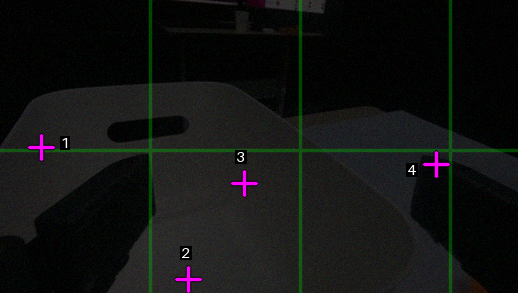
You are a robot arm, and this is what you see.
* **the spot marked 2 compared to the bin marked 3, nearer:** the spot marked 2
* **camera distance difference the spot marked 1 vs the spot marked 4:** 140 mm
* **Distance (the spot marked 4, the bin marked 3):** 241 mm
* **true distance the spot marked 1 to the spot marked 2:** 173 mm
